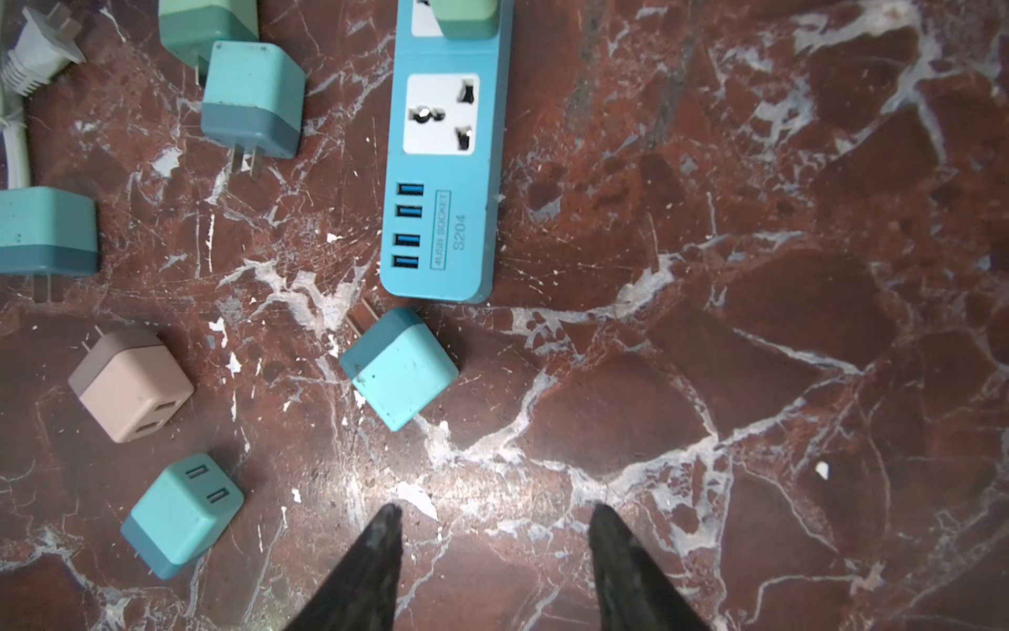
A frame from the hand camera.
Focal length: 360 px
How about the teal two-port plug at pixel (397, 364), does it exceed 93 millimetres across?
no
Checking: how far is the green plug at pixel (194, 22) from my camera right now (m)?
0.185
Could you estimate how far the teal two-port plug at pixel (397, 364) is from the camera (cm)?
17.1
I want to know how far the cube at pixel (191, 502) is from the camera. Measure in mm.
191
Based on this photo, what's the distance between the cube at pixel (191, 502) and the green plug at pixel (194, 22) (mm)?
237
